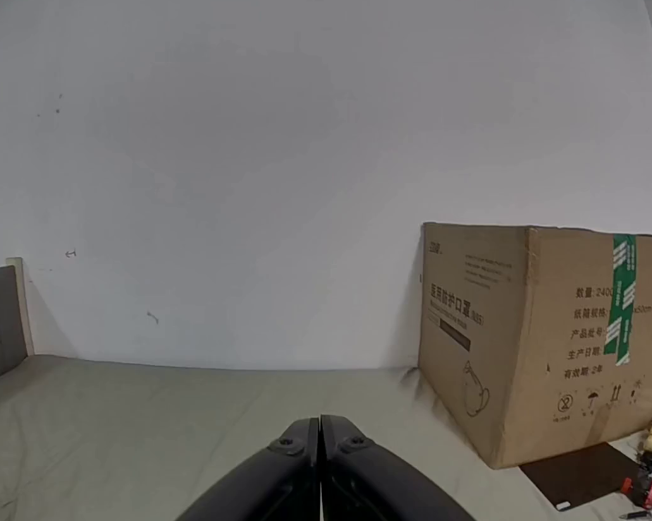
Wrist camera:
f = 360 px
<question>Range to the spot at pixel (x=129, y=501)? A rough figure will do.</question>
<answer>19 in</answer>
<question>Tell me the distance from the camera to the spot at pixel (x=386, y=324). A rough figure will do.</question>
<answer>47 in</answer>
<question>What's the camera depth reading for the spot at pixel (x=262, y=230)? A rough figure will do.</question>
<answer>45 in</answer>
<question>distance from camera to the spot at pixel (x=11, y=257)? A rough figure will do.</question>
<answer>42 in</answer>
<question>Out of the spot at pixel (x=572, y=442) and the spot at pixel (x=64, y=220), which is closer in?</question>
<answer>the spot at pixel (x=572, y=442)</answer>
<question>What's the camera depth reading for the spot at pixel (x=60, y=280)? A rough figure will do.</question>
<answer>43 in</answer>
